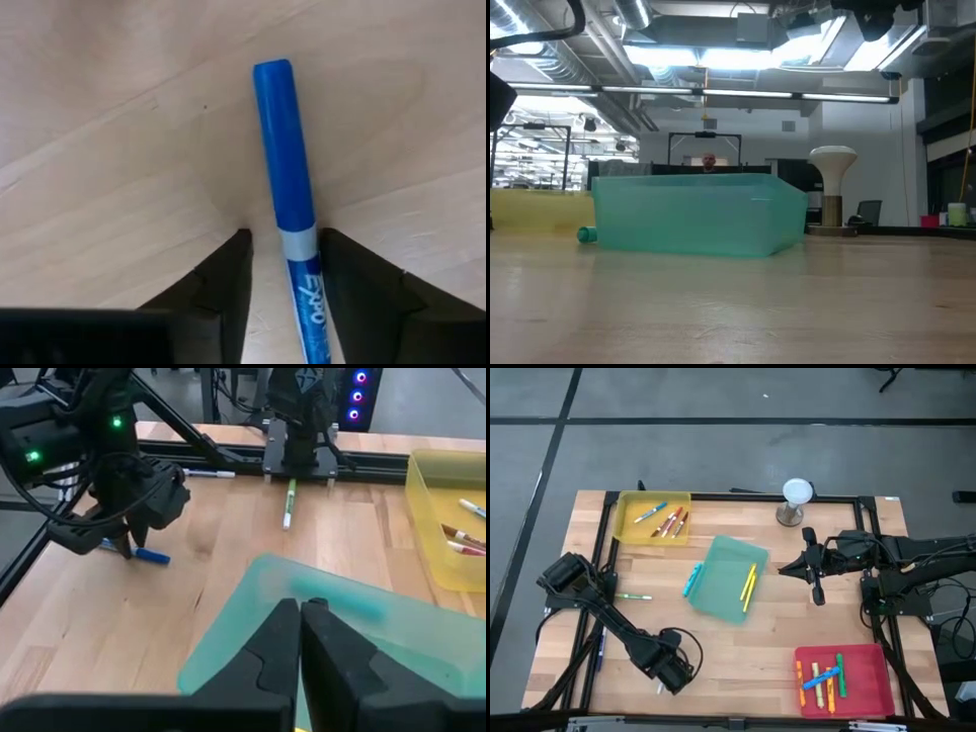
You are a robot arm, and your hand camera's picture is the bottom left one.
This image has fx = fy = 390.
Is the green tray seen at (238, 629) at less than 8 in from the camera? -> nope
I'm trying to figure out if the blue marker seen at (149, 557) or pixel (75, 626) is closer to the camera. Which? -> pixel (75, 626)
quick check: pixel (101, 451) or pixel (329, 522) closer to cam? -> pixel (101, 451)
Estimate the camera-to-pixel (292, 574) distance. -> roughly 17.0 in
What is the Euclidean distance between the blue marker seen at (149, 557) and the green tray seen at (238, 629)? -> roughly 6.5 in
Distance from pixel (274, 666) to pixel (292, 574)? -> roughly 14.4 in
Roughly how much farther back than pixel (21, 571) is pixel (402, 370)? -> roughly 123.9 in
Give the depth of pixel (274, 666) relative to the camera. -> roughly 2.6 in
